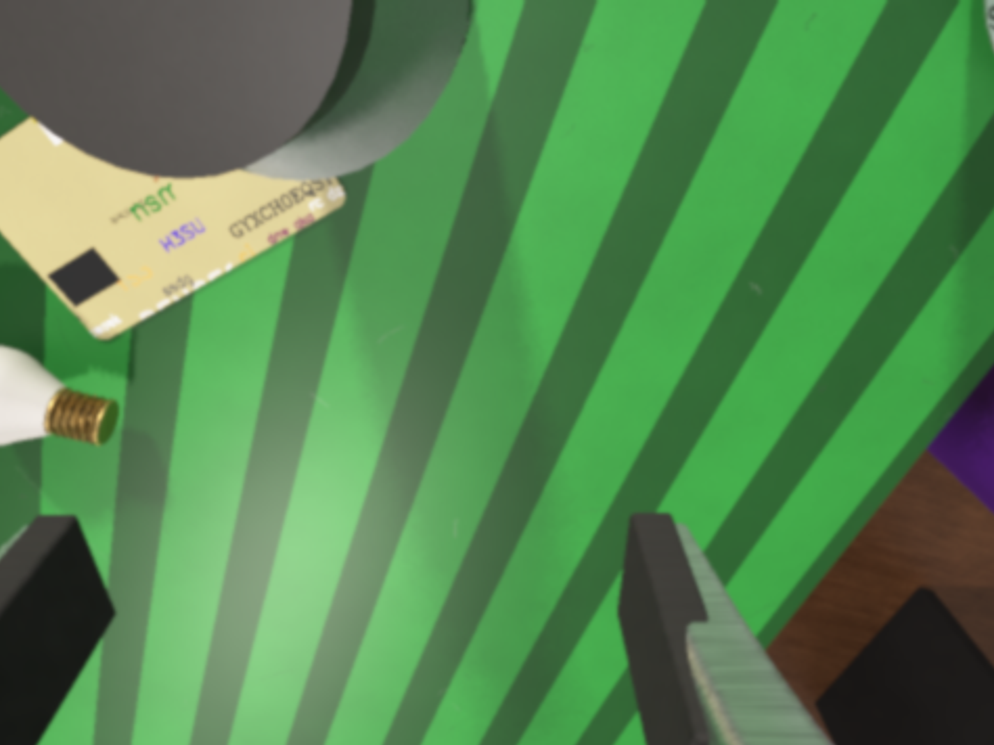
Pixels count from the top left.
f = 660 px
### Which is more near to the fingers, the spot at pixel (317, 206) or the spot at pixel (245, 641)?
The spot at pixel (317, 206).

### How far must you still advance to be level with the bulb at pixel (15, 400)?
8.3 cm.

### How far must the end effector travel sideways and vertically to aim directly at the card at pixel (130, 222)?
Left: 7.6 cm, up: 1.6 cm.

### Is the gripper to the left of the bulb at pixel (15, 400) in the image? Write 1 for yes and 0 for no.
0

